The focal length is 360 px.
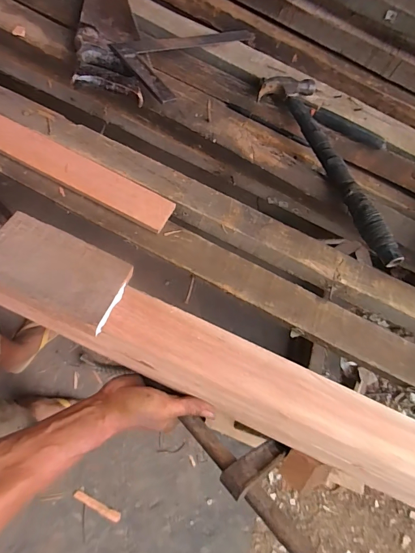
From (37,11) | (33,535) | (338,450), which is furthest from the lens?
(33,535)

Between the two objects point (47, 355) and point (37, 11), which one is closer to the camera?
point (37, 11)

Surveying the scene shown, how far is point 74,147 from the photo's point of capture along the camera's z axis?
0.513m

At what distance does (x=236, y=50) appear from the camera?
22.71 inches

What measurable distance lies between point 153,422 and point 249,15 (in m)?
0.681

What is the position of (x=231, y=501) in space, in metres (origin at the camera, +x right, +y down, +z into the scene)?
(0.062, 0.653, 1.169)

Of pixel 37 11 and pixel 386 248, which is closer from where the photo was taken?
pixel 386 248

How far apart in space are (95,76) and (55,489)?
1.128 metres

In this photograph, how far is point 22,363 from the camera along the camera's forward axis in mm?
1109

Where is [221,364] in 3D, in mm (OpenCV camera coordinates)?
(11, 85, 383)

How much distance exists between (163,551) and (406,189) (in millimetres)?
1158

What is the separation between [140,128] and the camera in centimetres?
55.8

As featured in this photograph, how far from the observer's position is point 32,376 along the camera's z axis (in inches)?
45.50

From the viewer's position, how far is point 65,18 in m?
0.549

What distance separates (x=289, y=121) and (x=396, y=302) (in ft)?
1.013

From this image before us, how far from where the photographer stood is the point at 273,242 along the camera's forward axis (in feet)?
1.743

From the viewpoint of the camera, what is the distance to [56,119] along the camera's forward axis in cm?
52.6

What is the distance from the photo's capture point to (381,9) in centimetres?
54.3

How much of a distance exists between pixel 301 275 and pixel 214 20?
49.1cm

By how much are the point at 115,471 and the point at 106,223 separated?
0.931 m

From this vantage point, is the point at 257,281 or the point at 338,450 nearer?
the point at 338,450

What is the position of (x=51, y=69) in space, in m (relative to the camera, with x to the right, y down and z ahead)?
(-0.252, -0.336, 0.529)

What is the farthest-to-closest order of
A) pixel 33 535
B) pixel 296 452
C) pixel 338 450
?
pixel 33 535
pixel 296 452
pixel 338 450
